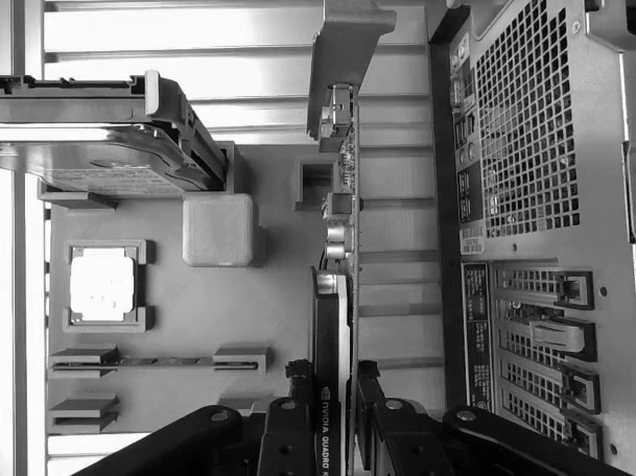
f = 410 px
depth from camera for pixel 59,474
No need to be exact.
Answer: ~29 cm.
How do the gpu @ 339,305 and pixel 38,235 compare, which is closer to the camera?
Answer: The gpu @ 339,305.
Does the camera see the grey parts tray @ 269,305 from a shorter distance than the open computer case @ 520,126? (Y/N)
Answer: N.
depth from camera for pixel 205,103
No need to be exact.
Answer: ~31 cm.
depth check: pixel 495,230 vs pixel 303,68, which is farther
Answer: Pixel 303,68.
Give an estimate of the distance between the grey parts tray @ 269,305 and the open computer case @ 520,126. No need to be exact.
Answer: ~20 cm.
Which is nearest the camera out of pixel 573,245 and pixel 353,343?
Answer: Pixel 353,343.
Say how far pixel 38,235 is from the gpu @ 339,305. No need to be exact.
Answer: ~27 cm.
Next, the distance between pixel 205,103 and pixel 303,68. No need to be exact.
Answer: ~8 cm.
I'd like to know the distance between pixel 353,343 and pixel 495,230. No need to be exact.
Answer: ~14 cm.
